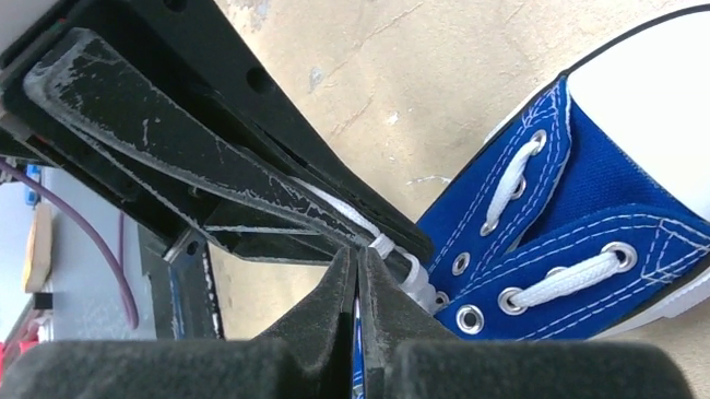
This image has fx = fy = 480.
Query: How far away does the white toe cap at (695, 92) sit from the point where this was shot?
(A) 12.9 cm (B) 5.9 cm
Result: (A) 12.9 cm
Query: What's the spacing between the jaw tips and the shoe at (634, 188)?
(A) 5.9 cm (B) 8.4 cm (C) 11.9 cm
Result: (B) 8.4 cm
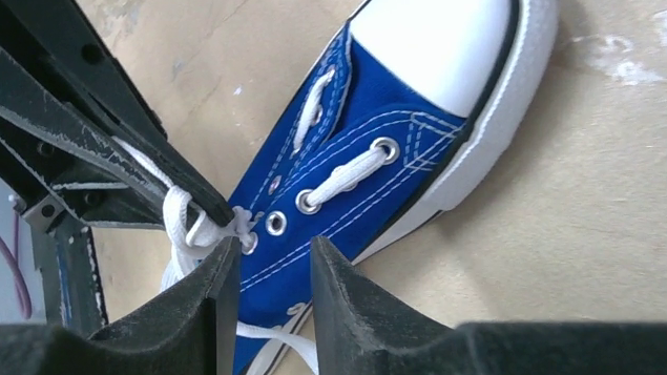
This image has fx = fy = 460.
Query: How far away does the blue sneaker at (390, 137) sit from the point where this was shot?
(A) 3.3 cm (B) 7.1 cm (C) 15.6 cm (D) 1.5 cm
Result: (C) 15.6 cm
Query: What's the spacing between the jaw tips and the white toe cap at (430, 26)?
(A) 8.9 cm (B) 13.4 cm
Result: (A) 8.9 cm
